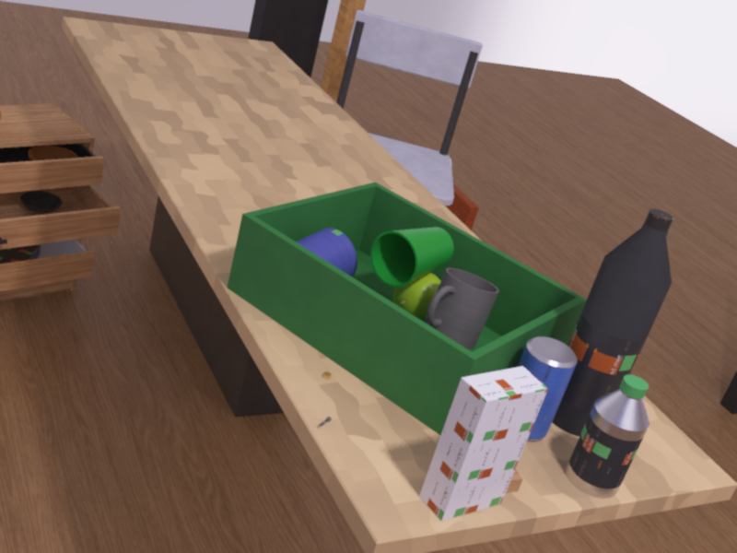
Looking at the box at (482, 441) and the cup at (401, 255), what sits nearer the lens is the box.
As for the surface at (321, 223) and the bottle at (616, 319), the farther away is the surface at (321, 223).
Looking at the surface at (522, 302) and the surface at (419, 515), what sits nearer the lens is the surface at (419, 515).
In this image, the depth of the surface at (309, 252) is roughly 1.27 m.
The straight-line distance between the box at (482, 441) and the cup at (401, 255) is 0.45 m.
Looking through the camera, the surface at (268, 391) is about 2.48 m away.
